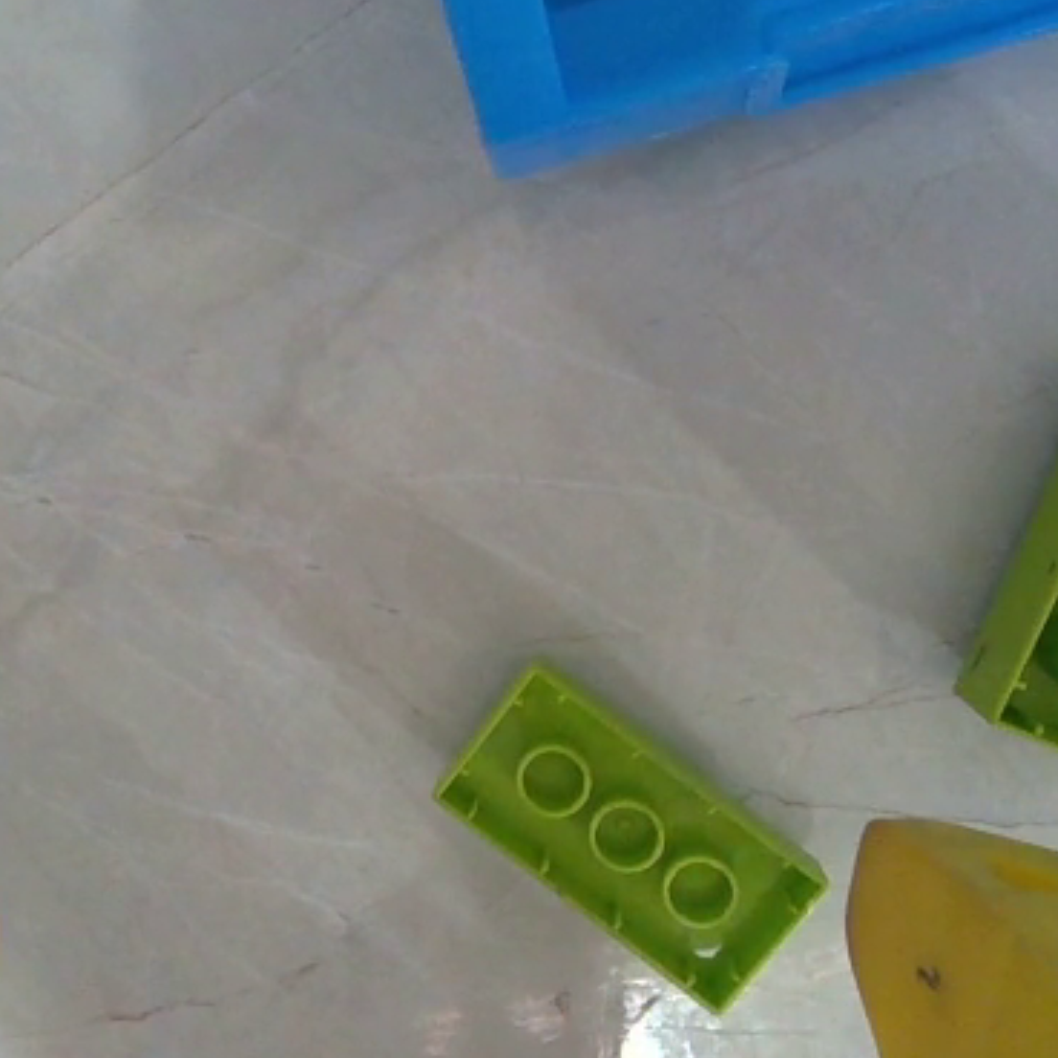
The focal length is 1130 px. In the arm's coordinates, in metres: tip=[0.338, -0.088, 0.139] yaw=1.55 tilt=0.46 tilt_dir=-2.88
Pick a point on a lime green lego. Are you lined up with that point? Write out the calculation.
Lime green lego: at (628, 838)
Going straight down, the gripper lands at: (499, 635)
Error right in the image ≈ 0.024 m
Error up in the image ≈ -0.036 m
Image right, in the arm's axes = (cos(yaw), sin(yaw)) = (cos(1.55), sin(1.55)) = (0.021, 1.000)
Image up, in the arm's axes = (-sin(yaw), cos(yaw)) = (-1.000, 0.021)
Move = error right · image right + error up · image up = 0.024 · (0.021, 1.000) + (-0.036) · (-1.000, 0.021) = (0.037, 0.023) m
Goal = tip + move = (0.338, -0.088) + (0.037, 0.023) = (0.375, -0.065) m
Distance to move = √(0.037² + 0.023²) = 0.044 m
Lined up (within 0.02 m)? 0.044 ≥ 0.02, so no
